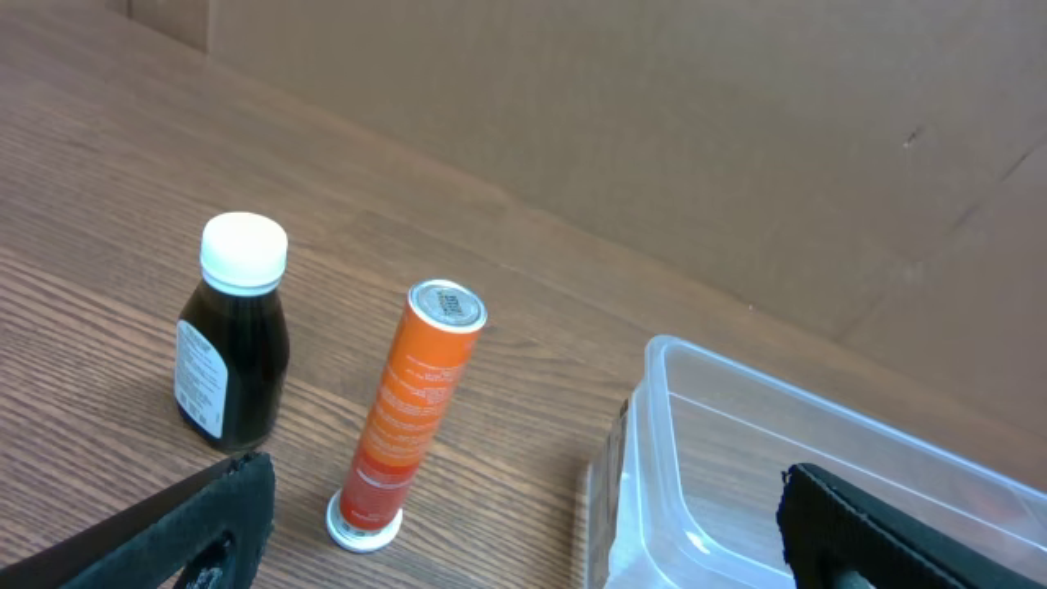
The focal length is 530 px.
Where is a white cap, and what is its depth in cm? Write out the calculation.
Pixel: (246, 238)
Edges: (239, 295), (247, 212)
Size in pixels = sqrt((247 - 239)**2 + (295 - 212)**2) = 83 px
Actual size ~ 3.4 cm
Distance = focal length * actual size / size in pixels = 530 * 3.4 / 83 = 21.7 cm
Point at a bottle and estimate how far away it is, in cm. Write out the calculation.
Pixel: (234, 346)
Edges: (177, 332), (285, 332)
Size in pixels = 285 - 177 = 108 px
Actual size ~ 4.3 cm
Distance = focal length * actual size / size in pixels = 530 * 4.3 / 108 = 21.1 cm
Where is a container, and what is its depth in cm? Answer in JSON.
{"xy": [717, 424], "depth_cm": 29.4}
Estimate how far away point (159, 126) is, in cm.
44.7
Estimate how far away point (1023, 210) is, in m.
0.525
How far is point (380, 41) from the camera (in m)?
0.556
